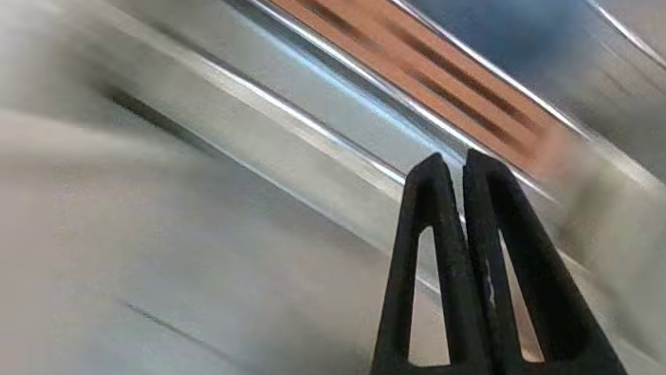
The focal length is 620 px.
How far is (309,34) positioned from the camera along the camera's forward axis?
0.416m

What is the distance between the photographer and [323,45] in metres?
0.416

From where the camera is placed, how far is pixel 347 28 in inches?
16.30

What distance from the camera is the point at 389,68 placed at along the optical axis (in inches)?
16.29

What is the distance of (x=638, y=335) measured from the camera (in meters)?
0.380
